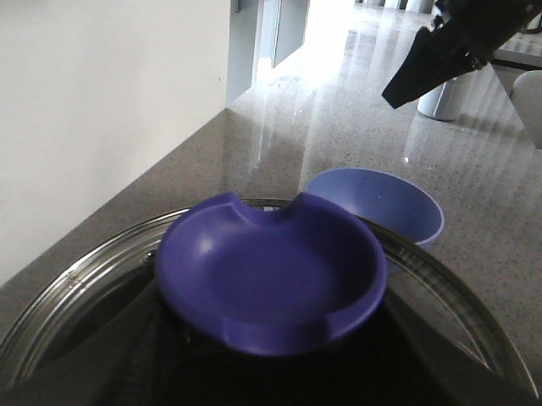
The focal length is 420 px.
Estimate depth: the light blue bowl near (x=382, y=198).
I'd estimate 51.3 cm.
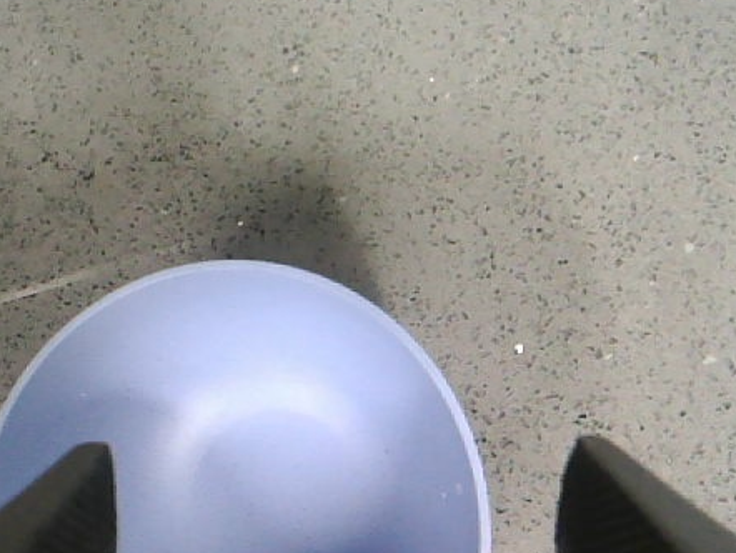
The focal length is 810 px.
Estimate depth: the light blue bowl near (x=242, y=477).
I'd estimate 29.4 cm.
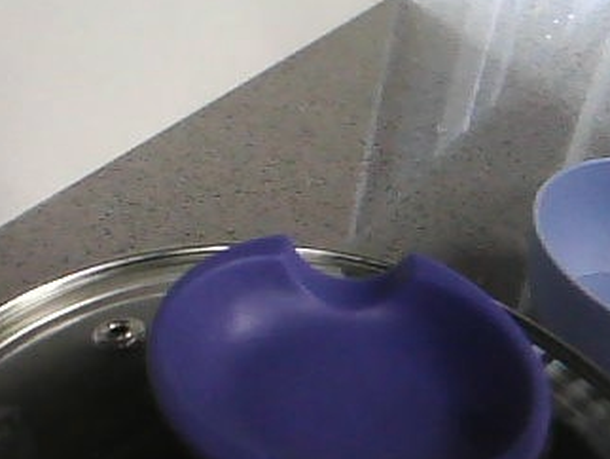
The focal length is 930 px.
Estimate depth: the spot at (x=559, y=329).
I'd estimate 42.4 cm.
